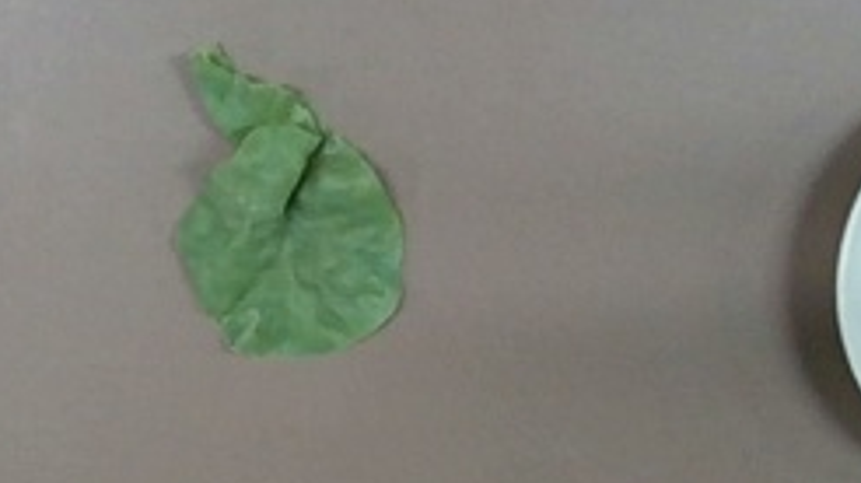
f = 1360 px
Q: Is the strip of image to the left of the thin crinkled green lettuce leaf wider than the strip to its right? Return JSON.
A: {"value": "no"}
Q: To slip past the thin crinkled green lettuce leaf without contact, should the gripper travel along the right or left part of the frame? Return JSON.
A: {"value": "right"}
